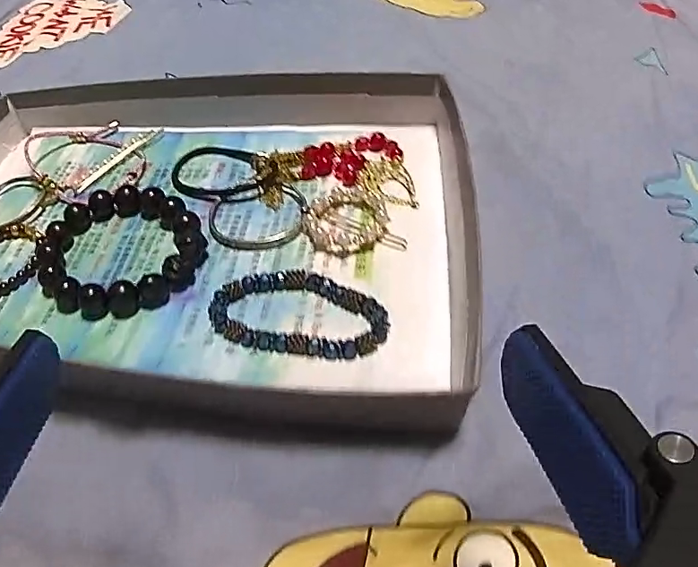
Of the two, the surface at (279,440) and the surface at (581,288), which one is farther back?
surface at (581,288)
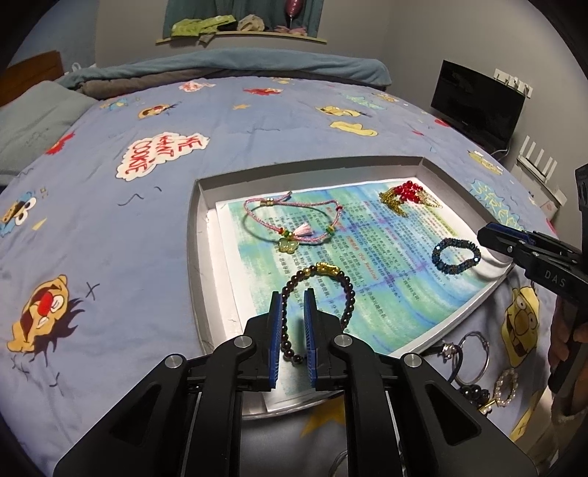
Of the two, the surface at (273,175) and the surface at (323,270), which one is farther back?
surface at (273,175)
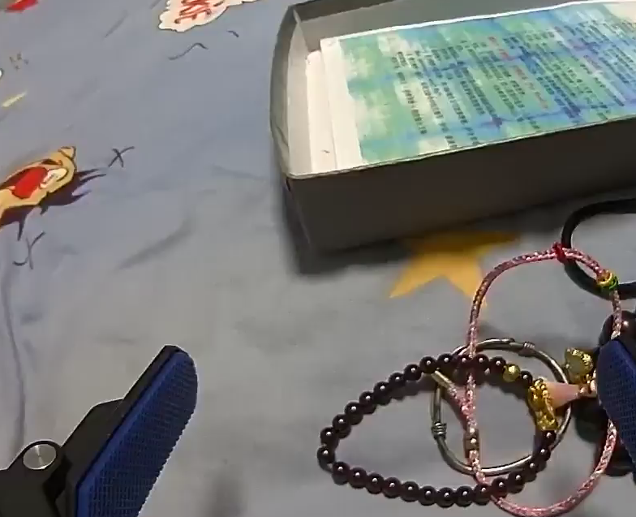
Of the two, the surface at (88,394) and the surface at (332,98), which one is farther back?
surface at (332,98)
